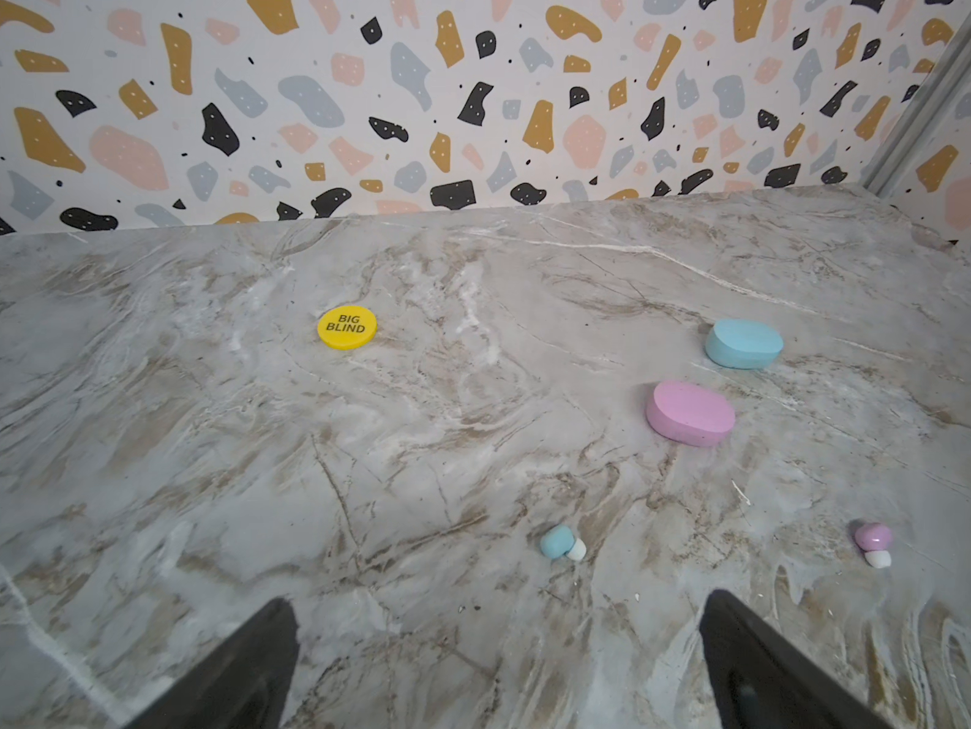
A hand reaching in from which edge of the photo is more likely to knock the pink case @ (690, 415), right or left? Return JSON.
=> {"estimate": "right"}
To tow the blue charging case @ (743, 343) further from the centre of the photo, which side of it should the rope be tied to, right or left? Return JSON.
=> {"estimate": "right"}
